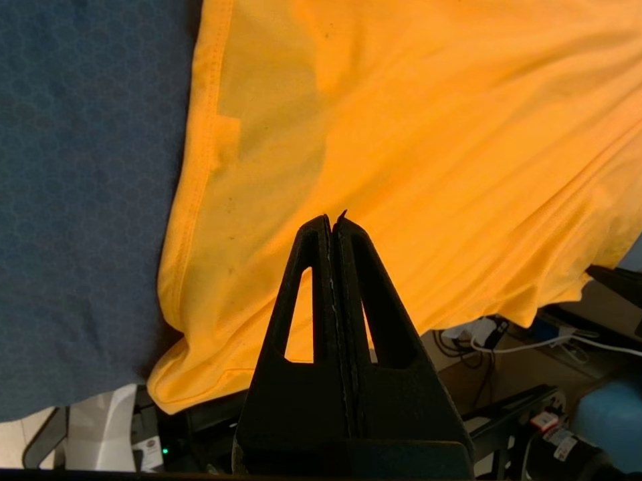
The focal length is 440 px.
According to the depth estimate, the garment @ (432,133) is 0.29 m from the camera.
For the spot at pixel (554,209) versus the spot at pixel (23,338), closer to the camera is the spot at pixel (23,338).
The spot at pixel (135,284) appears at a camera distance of 0.21 m.
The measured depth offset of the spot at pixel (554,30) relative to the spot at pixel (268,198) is 0.07 m.
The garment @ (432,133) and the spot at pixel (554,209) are 0.17 m apart.
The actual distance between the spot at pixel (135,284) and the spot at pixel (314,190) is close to 0.11 m.
